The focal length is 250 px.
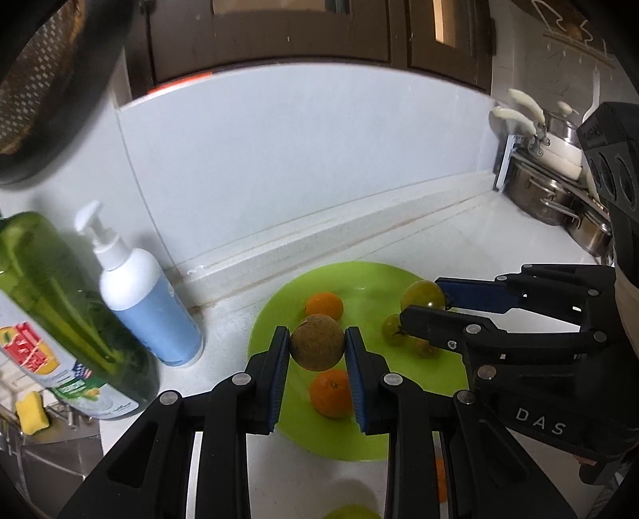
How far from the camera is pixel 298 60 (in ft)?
0.725

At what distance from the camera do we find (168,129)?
0.536ft

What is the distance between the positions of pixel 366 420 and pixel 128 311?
0.180m

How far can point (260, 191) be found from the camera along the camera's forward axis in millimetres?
253

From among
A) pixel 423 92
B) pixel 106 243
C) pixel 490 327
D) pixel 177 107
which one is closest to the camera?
pixel 490 327

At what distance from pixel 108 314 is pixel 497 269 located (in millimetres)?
486

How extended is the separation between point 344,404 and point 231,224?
0.703ft

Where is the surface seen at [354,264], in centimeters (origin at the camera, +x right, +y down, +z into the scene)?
(4.6, -0.8, 29.5)

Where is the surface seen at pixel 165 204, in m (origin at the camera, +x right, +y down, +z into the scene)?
(-0.150, -0.066, 0.204)

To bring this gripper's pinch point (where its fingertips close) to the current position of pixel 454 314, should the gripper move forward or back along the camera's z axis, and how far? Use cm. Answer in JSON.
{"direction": "back", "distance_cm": 2.8}

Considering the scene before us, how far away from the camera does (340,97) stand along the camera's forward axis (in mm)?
223

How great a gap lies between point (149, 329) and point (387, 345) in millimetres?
221

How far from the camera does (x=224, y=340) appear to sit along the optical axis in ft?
0.822

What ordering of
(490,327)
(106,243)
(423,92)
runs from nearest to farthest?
(490,327)
(106,243)
(423,92)

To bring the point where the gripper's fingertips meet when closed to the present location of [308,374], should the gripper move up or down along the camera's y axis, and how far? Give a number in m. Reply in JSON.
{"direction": "down", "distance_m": 0.061}

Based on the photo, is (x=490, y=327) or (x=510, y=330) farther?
(x=510, y=330)

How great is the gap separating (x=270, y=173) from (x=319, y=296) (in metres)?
0.140

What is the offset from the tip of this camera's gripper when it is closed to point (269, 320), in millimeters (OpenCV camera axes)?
(-48, 16, 114)

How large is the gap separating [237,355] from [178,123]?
0.235 m

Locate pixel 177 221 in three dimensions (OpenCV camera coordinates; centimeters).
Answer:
(-14.4, -5.2, 22.2)

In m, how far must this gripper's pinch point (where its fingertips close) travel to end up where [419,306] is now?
0.061

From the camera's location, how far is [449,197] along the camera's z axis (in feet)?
1.370

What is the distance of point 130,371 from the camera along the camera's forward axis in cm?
16.4

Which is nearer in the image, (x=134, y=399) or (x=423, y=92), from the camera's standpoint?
(x=134, y=399)

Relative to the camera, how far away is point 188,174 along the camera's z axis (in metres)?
0.200

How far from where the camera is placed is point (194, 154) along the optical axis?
0.628ft

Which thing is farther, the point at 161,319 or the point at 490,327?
the point at 161,319
